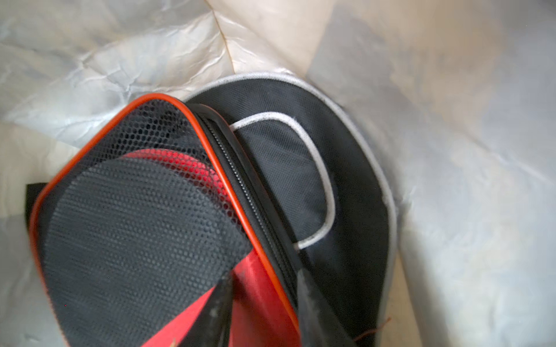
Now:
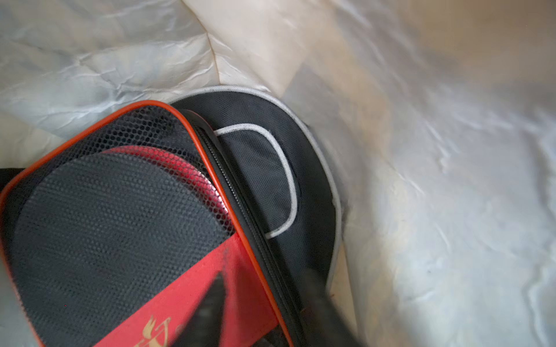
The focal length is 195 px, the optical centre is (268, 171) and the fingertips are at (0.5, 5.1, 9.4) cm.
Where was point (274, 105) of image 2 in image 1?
[298, 88]
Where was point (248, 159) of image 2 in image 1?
[271, 154]
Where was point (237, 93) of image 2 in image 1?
[254, 80]
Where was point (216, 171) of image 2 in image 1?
[225, 169]
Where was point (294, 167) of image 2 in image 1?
[327, 160]
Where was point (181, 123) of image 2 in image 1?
[184, 115]
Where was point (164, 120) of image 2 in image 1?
[169, 115]
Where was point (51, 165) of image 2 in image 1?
[70, 176]
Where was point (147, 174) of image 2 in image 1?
[161, 179]
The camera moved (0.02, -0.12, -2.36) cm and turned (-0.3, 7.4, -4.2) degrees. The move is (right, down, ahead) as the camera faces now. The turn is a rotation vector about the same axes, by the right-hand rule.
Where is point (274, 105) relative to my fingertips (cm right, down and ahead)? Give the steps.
Match in image 1: (298, 88)
Lens distortion: small
Without the rotation = (298, 88) rotated by (0.3, -7.4, 4.2) degrees = (279, 89)
Parallax in y = 89 - 105 = -16 px
Pixels from centre = 89 - 171 = -82 px
Depth = (focal length * move down - pixels from centre * move ahead) / parallax = (195 * (-0.12) - (-82) * (-2.36)) / (-16) = (-23.4 - 193.52) / (-16) = -216.92 / (-16) = 13.6 cm
Right of the camera: about 0.4 cm
Down from the camera: about -4.3 cm
From the fingertips = (right, down, depth) - fingertips = (0.4, -4.3, 13.6) - (0.5, 5.1, 9.4) = (-0.1, -9.4, 4.2) cm
If I closed now, would that point be between the fingertips? no
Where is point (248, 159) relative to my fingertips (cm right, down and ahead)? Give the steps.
Match in image 1: (271, 154)
Lens distortion: small
Without the rotation = (271, 154) rotated by (0.3, -7.4, 4.2) degrees = (247, 152)
Parallax in y = 152 - 159 = -7 px, too small to triangulate
Depth: about 14.9 cm
Right of the camera = (x - centre x) * depth / focal length = (248 - 268) * 14.9 / 195 = -1.5 cm
Down from the camera = (y - centre y) * depth / focal length = (159 - 171) * 14.9 / 195 = -0.9 cm
From the fingertips = (right, down, depth) - fingertips = (-1.5, -0.9, 14.9) - (0.5, 5.1, 9.4) = (-2.0, -6.0, 5.5) cm
If I closed now, would that point be between the fingertips? no
